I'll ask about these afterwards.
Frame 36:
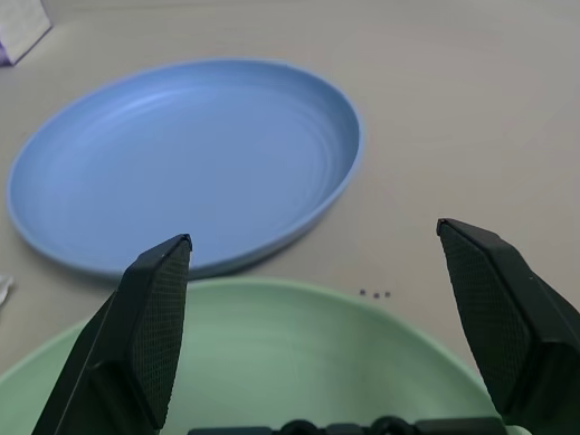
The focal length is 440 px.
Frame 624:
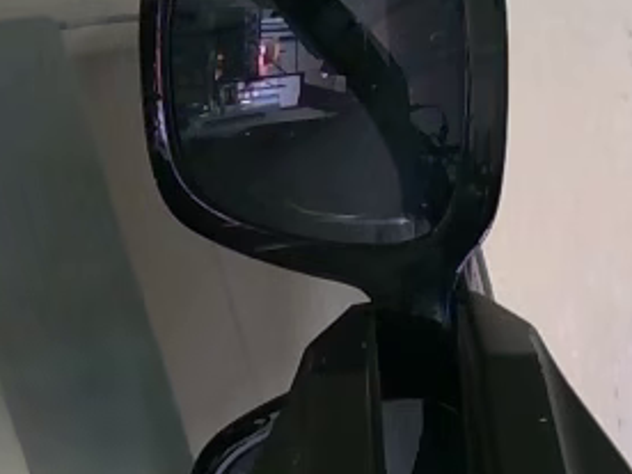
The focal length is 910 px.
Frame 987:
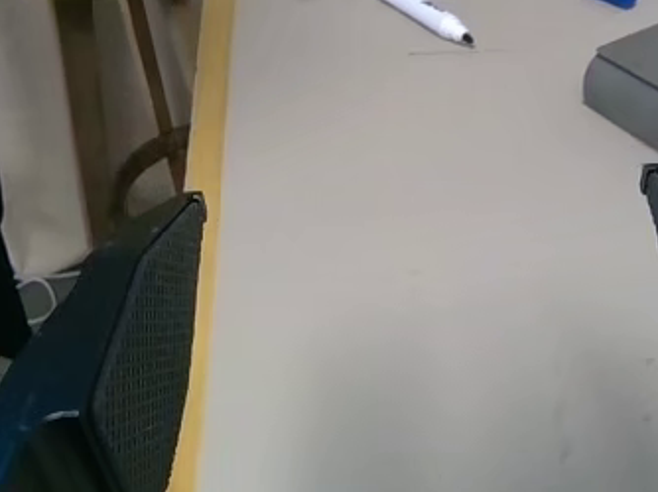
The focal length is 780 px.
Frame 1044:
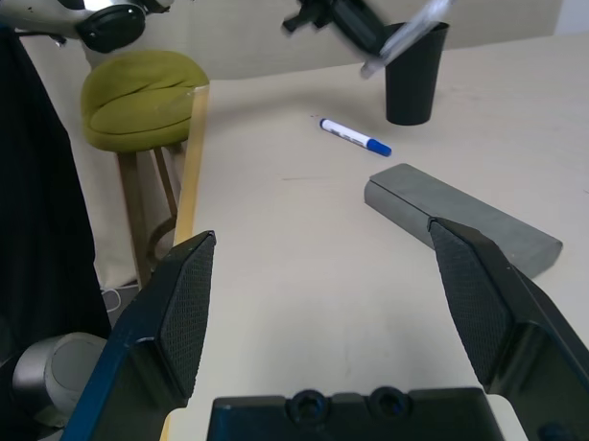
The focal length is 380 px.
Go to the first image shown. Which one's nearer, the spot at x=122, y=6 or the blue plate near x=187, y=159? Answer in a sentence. Between the spot at x=122, y=6 and the blue plate near x=187, y=159, the one more in the foreground is the blue plate near x=187, y=159.
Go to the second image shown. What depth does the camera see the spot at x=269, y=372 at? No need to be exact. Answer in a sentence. Along the camera's viewing axis, the spot at x=269, y=372 is 0.22m out.
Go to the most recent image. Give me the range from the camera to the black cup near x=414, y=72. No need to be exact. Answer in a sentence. The depth of the black cup near x=414, y=72 is 0.49m.
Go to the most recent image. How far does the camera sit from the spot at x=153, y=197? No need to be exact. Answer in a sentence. The estimated depth of the spot at x=153, y=197 from the camera is 1.25m.
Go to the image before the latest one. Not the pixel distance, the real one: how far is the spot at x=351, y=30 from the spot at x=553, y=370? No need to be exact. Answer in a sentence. The spot at x=553, y=370 lies at a distance from the spot at x=351, y=30 of about 0.26m.
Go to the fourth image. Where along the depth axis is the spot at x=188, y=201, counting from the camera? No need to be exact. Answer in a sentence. The spot at x=188, y=201 sits 0.42m from the camera.
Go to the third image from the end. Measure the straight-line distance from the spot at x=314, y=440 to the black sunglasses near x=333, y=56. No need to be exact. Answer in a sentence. In the real scene, the spot at x=314, y=440 and the black sunglasses near x=333, y=56 are separated by 0.06m, point to point.
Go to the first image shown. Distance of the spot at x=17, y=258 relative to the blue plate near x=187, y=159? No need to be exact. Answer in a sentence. The spot at x=17, y=258 lies at a distance from the blue plate near x=187, y=159 of about 0.11m.
